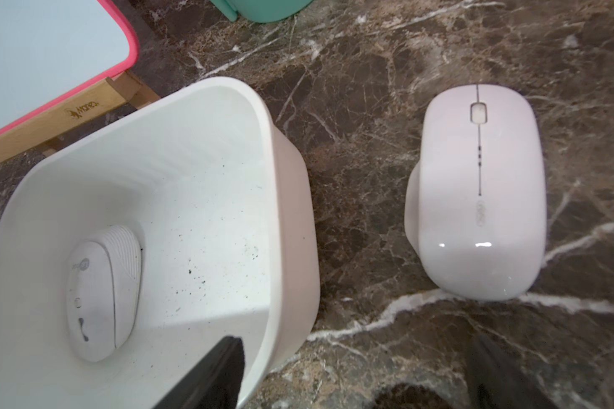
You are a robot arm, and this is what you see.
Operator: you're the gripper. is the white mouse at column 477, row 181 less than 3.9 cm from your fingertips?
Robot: no
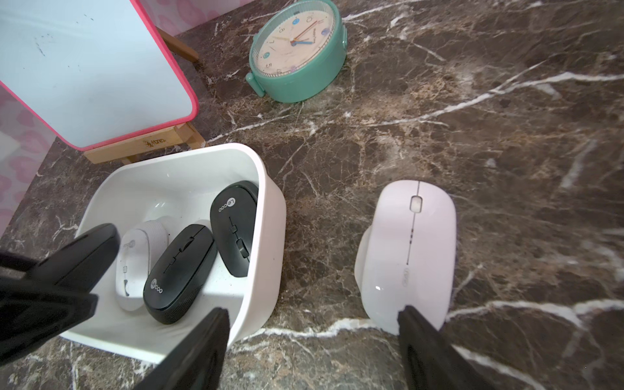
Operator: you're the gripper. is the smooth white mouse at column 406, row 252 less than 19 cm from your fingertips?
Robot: yes
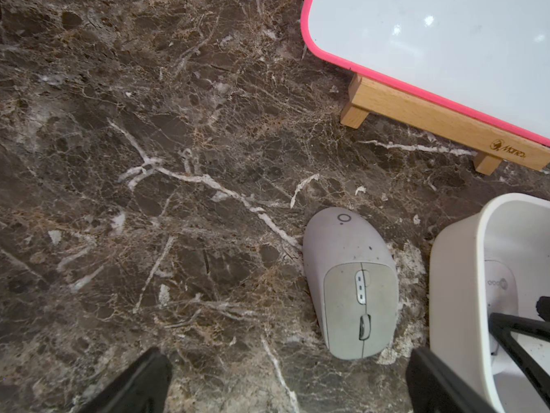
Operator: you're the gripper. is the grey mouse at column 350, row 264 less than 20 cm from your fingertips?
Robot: yes
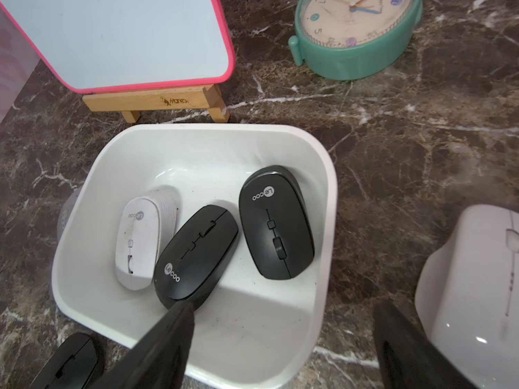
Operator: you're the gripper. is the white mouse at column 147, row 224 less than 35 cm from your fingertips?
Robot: yes
